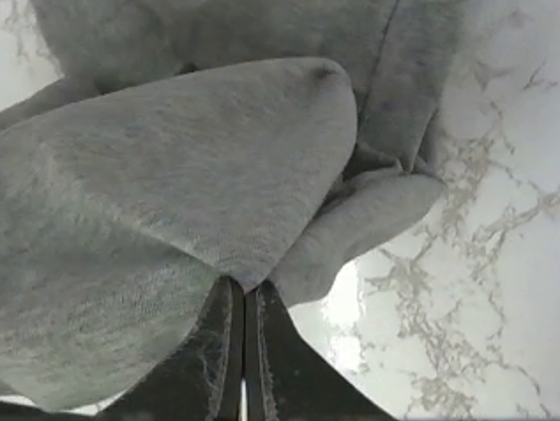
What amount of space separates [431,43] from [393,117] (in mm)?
39

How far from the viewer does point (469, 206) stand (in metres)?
0.345

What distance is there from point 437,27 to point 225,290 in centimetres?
22.9

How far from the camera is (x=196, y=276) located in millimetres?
159

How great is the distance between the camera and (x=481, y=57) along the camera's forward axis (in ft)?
1.071

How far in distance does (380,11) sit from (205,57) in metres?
0.093

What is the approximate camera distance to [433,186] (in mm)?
336

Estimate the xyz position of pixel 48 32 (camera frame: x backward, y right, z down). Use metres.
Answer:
(-0.403, -0.137, -0.105)

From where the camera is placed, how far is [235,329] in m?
0.112

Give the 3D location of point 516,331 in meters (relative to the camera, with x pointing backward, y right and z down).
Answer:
(-0.350, 0.118, 0.061)

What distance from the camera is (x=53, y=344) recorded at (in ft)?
0.570

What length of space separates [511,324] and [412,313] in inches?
1.96

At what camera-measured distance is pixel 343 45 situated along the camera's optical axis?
334 millimetres

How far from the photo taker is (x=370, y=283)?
37.6cm

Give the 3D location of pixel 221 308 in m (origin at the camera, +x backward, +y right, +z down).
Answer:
(-0.122, -0.010, 0.017)

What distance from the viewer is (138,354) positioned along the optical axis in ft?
0.576

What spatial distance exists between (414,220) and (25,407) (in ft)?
1.162
